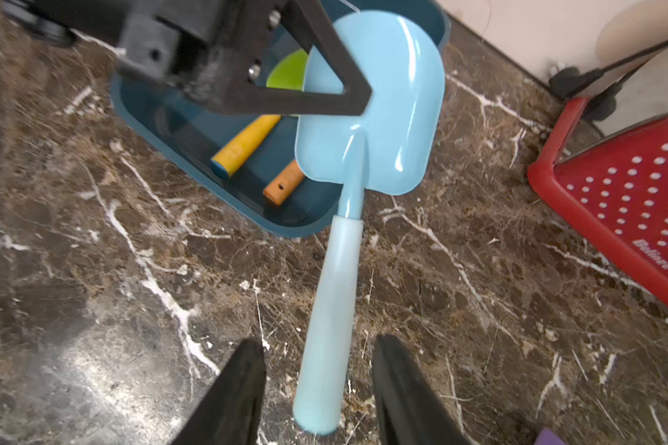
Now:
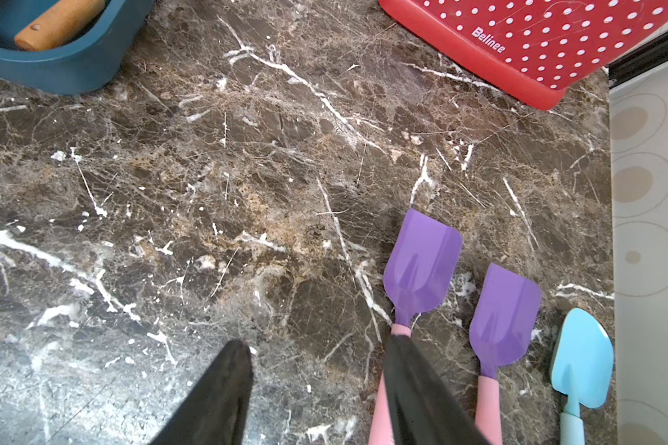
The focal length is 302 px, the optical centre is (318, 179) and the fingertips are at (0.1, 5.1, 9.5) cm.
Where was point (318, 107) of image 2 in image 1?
[456, 278]
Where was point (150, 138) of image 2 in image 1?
[311, 283]
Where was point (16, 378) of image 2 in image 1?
out of view
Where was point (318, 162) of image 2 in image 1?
[449, 338]
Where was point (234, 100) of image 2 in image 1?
[382, 257]
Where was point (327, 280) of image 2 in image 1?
out of view
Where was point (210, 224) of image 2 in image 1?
[346, 380]
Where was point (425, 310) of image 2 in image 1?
out of view
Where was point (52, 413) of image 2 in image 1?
out of view
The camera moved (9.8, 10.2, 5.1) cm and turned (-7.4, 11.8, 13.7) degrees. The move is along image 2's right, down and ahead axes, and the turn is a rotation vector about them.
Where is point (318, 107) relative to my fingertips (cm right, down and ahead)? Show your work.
Same point in image 1: (456, 278)
Lens distortion: small, but non-square pixels can throw off triangulation
Depth: about 33.2 cm
Right of the camera: about 0.0 cm
Down from the camera: about -7.4 cm
Offset = (right, down, depth) - fingertips = (0.0, -7.4, 33.2) - (0.1, 5.1, 9.5) = (-0.1, -12.5, 23.7) cm
Would closing now pinch that exact spot? no
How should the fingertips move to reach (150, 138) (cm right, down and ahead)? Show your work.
Same point in image 1: (311, 283)
Lens distortion: small
With the camera's turn undone = (311, 283) rotated by (7.4, -11.8, -13.7) degrees = (270, 249)
Parallax in x = 270 - 150 = 120 px
Pixels from centre = 270 - 318 = -48 px
Depth = (focal length * move right - pixels from centre * move ahead) / parallax = (302 * 9.8 - (-48) * 5.1) / 120 = (2959.6 - (-244.8)) / 120 = 3204.4 / 120 = 26.7 cm
Right of the camera: about -14.9 cm
Down from the camera: about -3.4 cm
Offset = (right, down, depth) - fingertips = (-14.9, -3.4, 26.7) - (0.1, 5.1, 9.5) = (-15.0, -8.5, 17.2) cm
Would closing now pinch that exact spot? no
